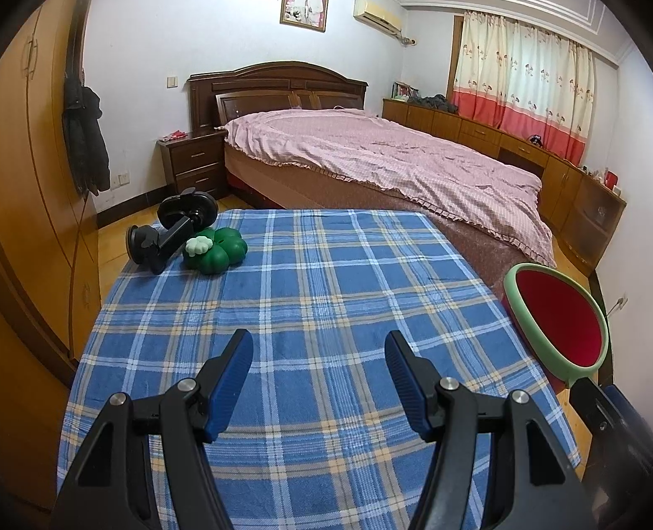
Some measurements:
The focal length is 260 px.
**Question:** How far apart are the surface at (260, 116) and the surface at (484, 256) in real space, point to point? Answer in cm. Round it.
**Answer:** 180

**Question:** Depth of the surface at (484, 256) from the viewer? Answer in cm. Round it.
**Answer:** 71

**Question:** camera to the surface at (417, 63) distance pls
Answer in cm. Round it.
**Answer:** 267

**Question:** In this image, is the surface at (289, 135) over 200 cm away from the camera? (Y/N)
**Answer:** N

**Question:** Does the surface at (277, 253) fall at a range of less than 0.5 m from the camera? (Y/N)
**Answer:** Y

